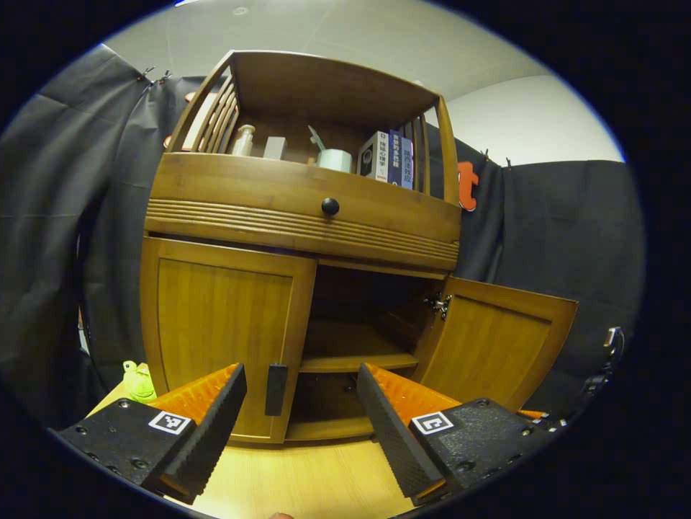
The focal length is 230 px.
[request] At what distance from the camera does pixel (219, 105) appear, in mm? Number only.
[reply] 413
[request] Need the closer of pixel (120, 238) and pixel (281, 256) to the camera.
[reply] pixel (281, 256)
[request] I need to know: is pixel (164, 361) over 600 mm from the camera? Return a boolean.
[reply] false
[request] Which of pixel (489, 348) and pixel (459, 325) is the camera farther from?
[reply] pixel (459, 325)
